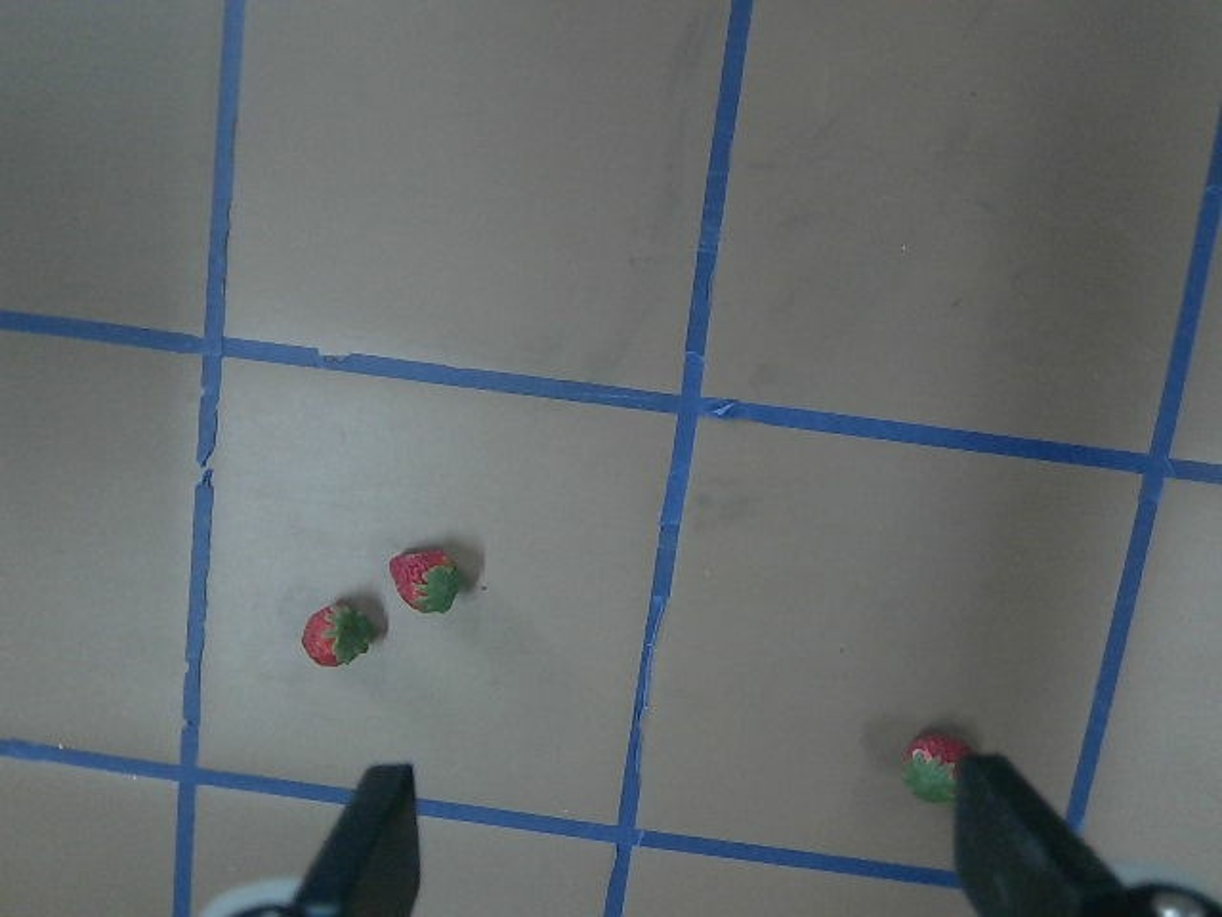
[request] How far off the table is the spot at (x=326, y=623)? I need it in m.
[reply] Approximately 0.026m.
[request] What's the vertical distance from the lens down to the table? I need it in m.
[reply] Approximately 0.448m.
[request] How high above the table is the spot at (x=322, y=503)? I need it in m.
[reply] Approximately 0.000m.
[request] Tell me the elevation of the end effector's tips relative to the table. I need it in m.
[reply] Approximately 0.298m.
